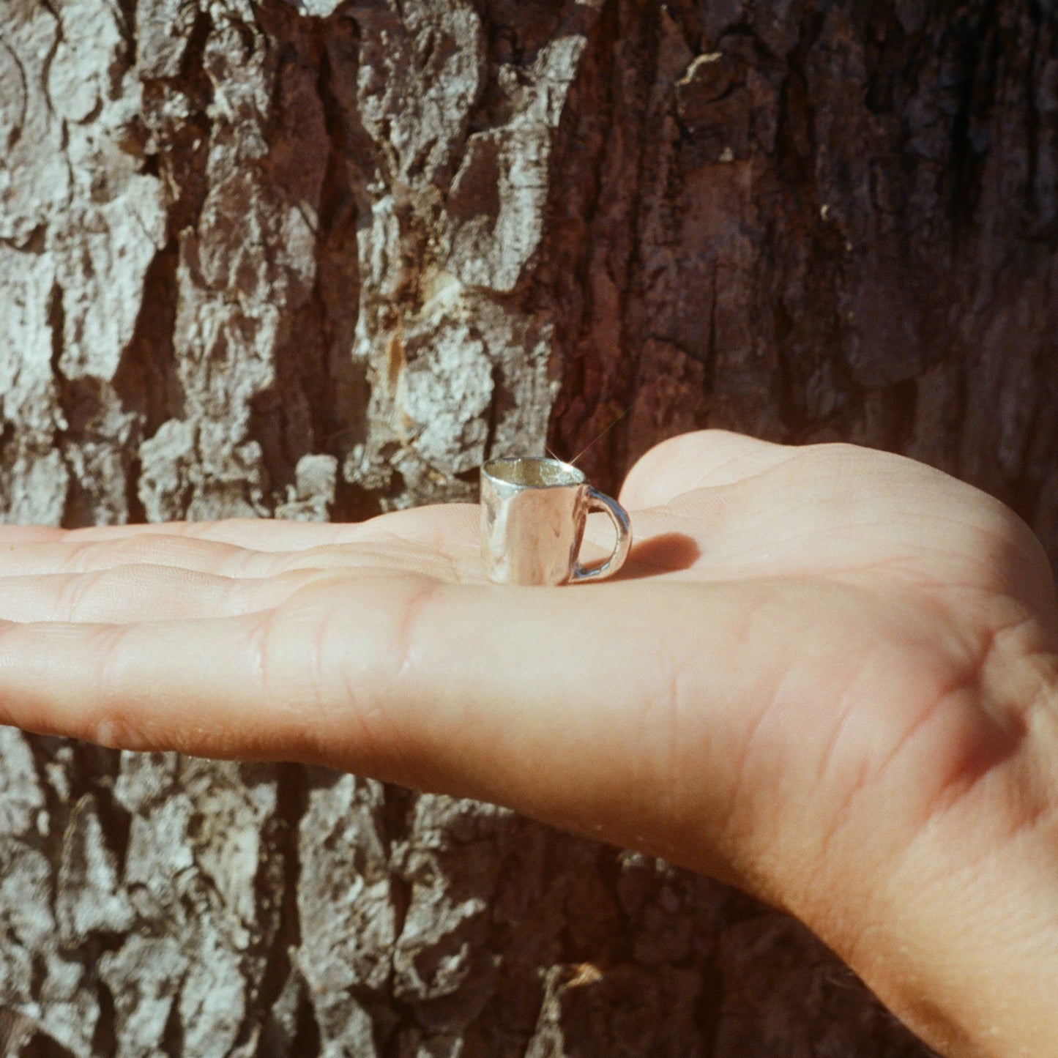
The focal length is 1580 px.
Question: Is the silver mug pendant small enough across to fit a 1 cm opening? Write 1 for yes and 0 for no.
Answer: 0

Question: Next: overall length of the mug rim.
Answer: The actual length of the mug rim is close to 1.7 cm.

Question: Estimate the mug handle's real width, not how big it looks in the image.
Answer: To grasp the mug handle, the gripper must open about 0.9 cm.

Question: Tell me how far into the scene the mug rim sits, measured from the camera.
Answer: The mug rim lies at roughly 26.2 cm from the camera.

